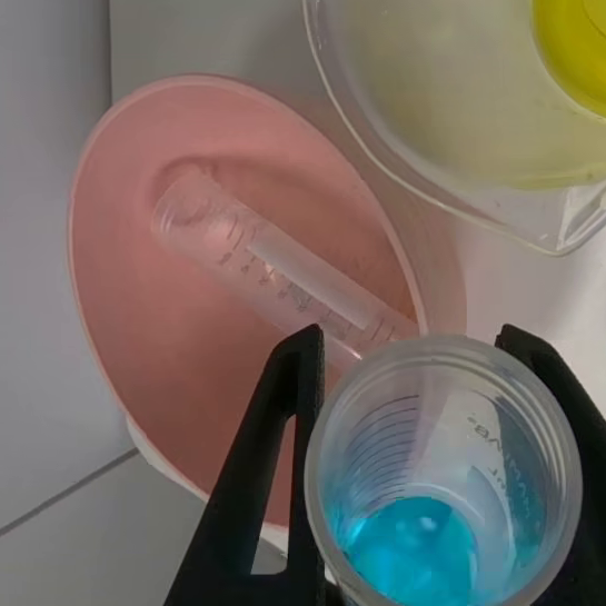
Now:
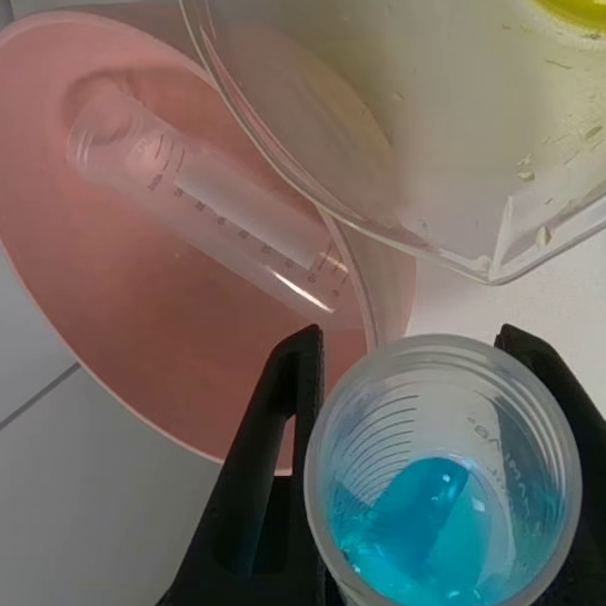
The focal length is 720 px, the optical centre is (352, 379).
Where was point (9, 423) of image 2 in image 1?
[42, 510]
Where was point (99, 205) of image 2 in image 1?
[170, 280]
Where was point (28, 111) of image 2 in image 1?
[124, 185]
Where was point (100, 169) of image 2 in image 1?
[180, 239]
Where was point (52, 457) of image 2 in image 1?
[76, 557]
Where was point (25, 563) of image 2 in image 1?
out of view
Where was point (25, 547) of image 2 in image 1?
out of view
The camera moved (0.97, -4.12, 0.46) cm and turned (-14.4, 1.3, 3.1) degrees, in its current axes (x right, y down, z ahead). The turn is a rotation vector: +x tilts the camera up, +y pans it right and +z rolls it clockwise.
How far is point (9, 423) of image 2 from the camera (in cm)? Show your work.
Match in image 1: (42, 510)
Lens distortion: small
Corrected for the turn = (42, 510) rotated by (14.4, -1.3, -3.1) degrees = (30, 345)
Parallax in y = 345 - 423 = -78 px
Pixels from centre = 345 - 379 = -34 px
Depth = (focal length * move down - pixels from centre * move ahead) / parallax = (720 * (-4.12) - (-34) * 0.46) / (-78) = (-2966.4 - (-15.64)) / (-78) = -2950.76 / (-78) = 37.8 cm
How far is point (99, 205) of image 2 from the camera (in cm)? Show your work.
Match in image 1: (170, 280)
Lens distortion: small
Corrected for the turn = (170, 280) rotated by (14.4, -1.3, -3.1) degrees = (129, 95)
Parallax in y = 95 - 205 = -110 px
Pixels from centre = 95 - 379 = -284 px
Depth = (focal length * move down - pixels from centre * move ahead) / parallax = (720 * (-4.12) - (-284) * 0.46) / (-110) = (-2966.4 - (-130.64)) / (-110) = -2835.76 / (-110) = 25.8 cm
